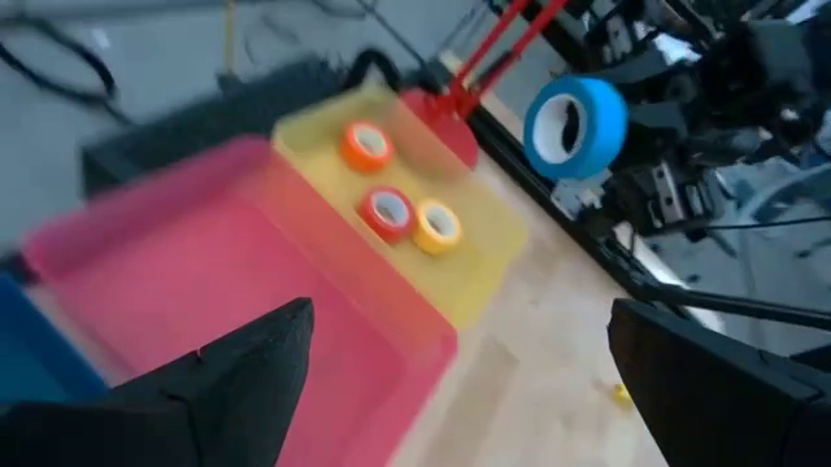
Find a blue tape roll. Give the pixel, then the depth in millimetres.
(x=575, y=123), 276 millimetres
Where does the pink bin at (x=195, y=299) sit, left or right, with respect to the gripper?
left
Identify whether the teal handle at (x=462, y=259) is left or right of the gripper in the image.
teal handle not found
